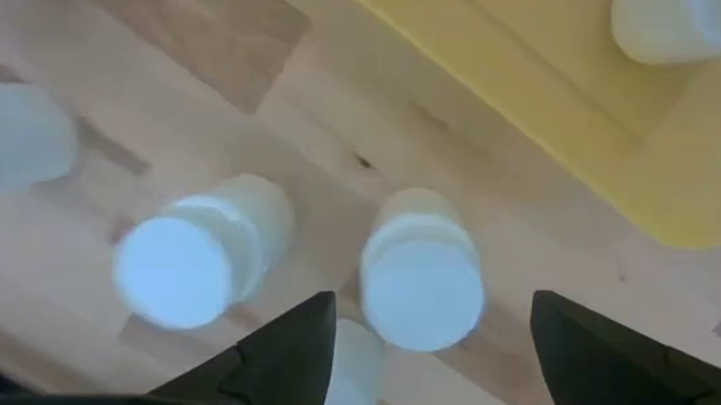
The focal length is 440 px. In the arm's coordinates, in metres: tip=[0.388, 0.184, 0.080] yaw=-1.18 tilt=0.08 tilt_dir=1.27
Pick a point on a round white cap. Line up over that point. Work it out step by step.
Round white cap: at (173, 265)
Where the gripper would land: (435, 279)
Error right in the image ≈ -0.076 m
Error up in the image ≈ 0.003 m
Image right, in the arm's axes = (cos(yaw), sin(yaw)) = (cos(-1.18), sin(-1.18)) = (0.381, -0.925)
Image up, in the arm's axes = (-sin(yaw), cos(yaw)) = (0.925, 0.381)
Move = error right × image right + error up × image up = -0.076 × (0.381, -0.925) + 0.003 × (0.925, 0.381) = (-0.026, 0.071) m
Target = tip + move = (0.388, 0.184) + (-0.026, 0.071) = (0.362, 0.255) m
Length of the move = √((-0.026)² + 0.071²) = 0.076 m
Lined up before the move (within 0.02 m)? 0.076 ≥ 0.02, so no
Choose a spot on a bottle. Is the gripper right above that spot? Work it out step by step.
Bottle: at (197, 255)
Where the gripper would land: (435, 279)
Error right in the image ≈ -0.068 m
Error up in the image ≈ 0.006 m
Image right, in the arm's axes = (cos(yaw), sin(yaw)) = (cos(-1.18), sin(-1.18)) = (0.381, -0.925)
Image up, in the arm's axes = (-sin(yaw), cos(yaw)) = (0.925, 0.381)
Move = error right × image right + error up × image up = -0.068 × (0.381, -0.925) + 0.006 × (0.925, 0.381) = (-0.020, 0.065) m
Target = tip + move = (0.388, 0.184) + (-0.020, 0.065) = (0.368, 0.249) m
Length of the move = √((-0.020)² + 0.065²) = 0.068 m
Lined up (within 0.02 m)? 0.068 ≥ 0.02, so no
